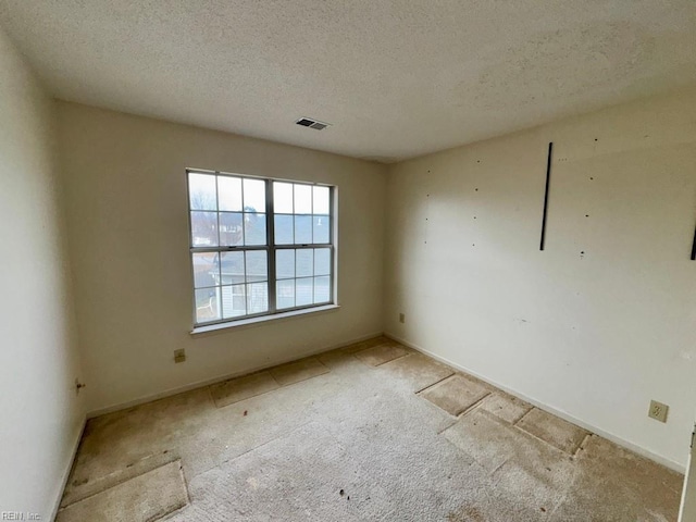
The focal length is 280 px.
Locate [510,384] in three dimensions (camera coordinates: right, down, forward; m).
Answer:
(1.43, 1.09, 2.44)

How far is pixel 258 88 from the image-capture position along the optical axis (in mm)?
1665

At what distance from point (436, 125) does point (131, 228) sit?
2.48 meters

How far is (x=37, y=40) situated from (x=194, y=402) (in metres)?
2.38

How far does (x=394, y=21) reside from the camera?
3.69 feet

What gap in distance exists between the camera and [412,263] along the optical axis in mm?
3299

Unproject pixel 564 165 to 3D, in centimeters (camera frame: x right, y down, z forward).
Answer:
(160, -70, 204)

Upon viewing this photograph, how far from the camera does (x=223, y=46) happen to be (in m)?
1.29

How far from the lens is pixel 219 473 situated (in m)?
1.61

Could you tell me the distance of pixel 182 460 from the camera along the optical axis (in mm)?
1693

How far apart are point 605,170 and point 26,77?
3.40 metres

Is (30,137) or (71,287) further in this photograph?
(71,287)

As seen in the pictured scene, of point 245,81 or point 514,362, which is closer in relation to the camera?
point 245,81

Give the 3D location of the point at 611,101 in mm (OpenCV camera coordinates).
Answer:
(1672, -1010, 1756)

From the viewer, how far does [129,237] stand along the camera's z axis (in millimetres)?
2090

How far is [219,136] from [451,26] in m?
1.98

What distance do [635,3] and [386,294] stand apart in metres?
3.06

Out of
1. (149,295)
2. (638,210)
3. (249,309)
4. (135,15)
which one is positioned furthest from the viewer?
(249,309)

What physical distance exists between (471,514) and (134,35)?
9.03 ft

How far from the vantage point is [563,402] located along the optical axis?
212cm

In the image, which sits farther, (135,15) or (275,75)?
(275,75)

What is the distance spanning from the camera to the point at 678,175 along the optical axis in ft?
5.33

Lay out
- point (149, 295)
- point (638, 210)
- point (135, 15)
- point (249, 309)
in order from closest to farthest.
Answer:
point (135, 15)
point (638, 210)
point (149, 295)
point (249, 309)
